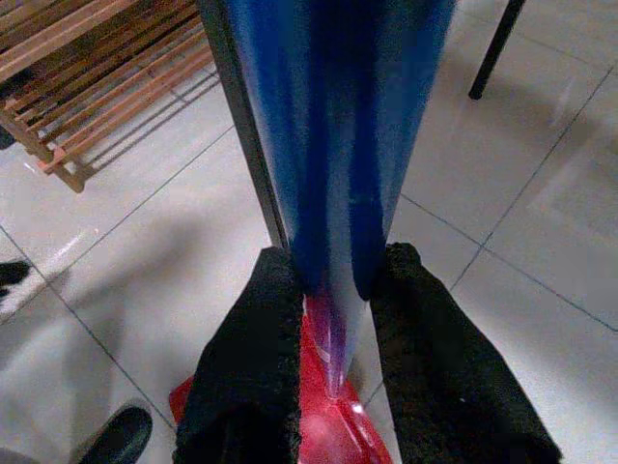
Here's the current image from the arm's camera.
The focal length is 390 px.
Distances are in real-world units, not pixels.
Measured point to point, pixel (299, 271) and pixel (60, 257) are 777 mm apart.
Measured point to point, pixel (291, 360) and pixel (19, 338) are 777 mm apart.
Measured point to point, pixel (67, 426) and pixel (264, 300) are 683 mm apart.
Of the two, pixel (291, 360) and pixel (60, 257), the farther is pixel (60, 257).
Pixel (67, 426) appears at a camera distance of 582 mm.
